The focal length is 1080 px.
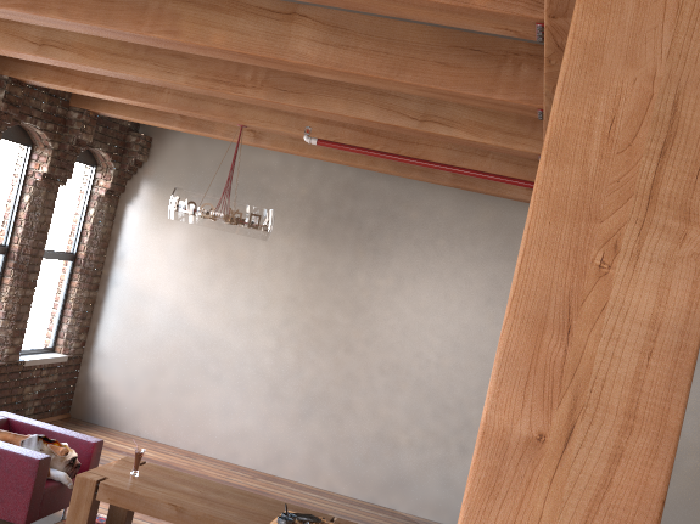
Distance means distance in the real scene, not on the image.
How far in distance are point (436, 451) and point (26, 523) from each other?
4848mm

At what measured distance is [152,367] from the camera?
11.3 metres

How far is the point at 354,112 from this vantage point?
628 cm

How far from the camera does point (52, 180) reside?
32.3ft

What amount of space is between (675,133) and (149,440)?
1011cm

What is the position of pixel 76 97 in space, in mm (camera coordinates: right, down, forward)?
(-2516, -1510, 9723)

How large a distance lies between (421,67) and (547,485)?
325 centimetres

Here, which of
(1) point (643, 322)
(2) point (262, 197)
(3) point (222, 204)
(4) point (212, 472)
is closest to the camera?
(1) point (643, 322)

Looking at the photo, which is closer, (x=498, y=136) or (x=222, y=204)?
(x=498, y=136)

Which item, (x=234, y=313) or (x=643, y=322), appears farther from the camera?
(x=234, y=313)

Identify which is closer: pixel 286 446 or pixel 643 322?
pixel 643 322

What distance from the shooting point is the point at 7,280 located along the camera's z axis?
9633 mm

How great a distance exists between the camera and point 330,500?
1055 cm

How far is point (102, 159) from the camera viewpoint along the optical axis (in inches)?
432

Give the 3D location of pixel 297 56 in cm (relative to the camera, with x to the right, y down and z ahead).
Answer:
(-24, -93, 483)

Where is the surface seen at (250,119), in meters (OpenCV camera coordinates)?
(-0.74, -1.05, 7.90)

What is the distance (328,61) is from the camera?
4807mm

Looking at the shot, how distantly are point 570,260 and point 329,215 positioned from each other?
9372mm

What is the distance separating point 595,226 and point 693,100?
243mm

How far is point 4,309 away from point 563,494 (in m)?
8.67

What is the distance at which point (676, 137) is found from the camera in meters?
1.69

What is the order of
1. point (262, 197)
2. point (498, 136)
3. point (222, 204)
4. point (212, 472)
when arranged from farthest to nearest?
point (262, 197), point (212, 472), point (222, 204), point (498, 136)

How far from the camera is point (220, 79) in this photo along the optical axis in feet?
21.1
